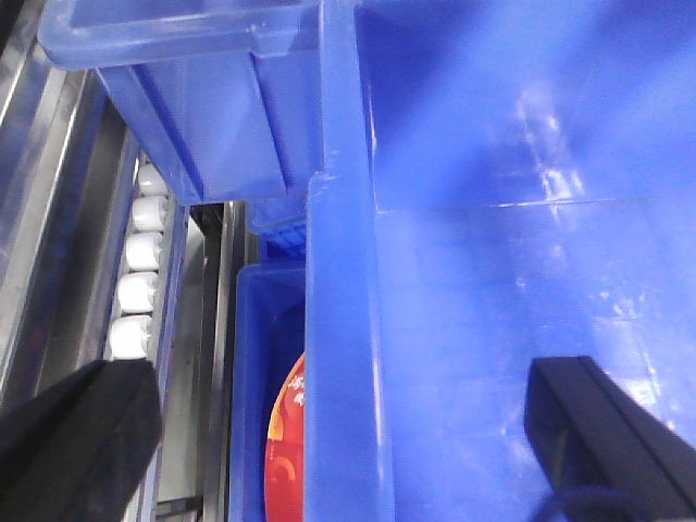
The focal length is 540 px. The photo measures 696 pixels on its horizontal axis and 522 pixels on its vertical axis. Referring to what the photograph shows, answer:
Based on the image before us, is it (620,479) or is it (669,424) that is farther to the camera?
(669,424)

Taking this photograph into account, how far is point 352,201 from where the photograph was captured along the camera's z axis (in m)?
0.18

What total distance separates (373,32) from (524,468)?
0.798 ft

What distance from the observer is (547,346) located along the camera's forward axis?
322 millimetres

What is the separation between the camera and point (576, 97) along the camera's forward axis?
0.30m

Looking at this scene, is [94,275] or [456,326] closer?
[456,326]

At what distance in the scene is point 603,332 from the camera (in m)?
0.33

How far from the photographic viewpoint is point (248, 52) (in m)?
0.32

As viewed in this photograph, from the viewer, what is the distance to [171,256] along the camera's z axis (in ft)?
1.51

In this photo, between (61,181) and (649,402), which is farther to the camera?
(61,181)

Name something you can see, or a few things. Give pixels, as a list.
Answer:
- red packet (284, 434)

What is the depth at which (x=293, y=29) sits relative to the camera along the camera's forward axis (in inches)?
11.67

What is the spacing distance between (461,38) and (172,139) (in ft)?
0.70

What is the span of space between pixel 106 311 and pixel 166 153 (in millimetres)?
135

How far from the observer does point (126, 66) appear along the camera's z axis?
1.048 ft

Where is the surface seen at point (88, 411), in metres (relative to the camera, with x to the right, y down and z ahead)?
(-0.044, 0.031, 0.096)

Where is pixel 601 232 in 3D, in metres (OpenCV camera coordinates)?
(0.183, -0.004, 0.372)

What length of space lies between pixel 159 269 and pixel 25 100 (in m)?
0.17
